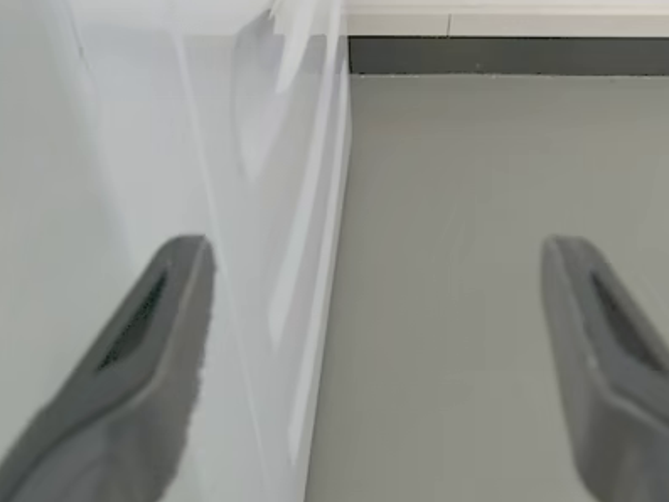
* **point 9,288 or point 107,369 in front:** point 107,369
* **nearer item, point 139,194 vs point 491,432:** point 139,194
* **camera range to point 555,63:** 820mm
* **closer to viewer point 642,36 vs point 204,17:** point 204,17
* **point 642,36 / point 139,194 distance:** 696mm
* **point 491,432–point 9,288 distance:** 400mm
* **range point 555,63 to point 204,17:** 637mm
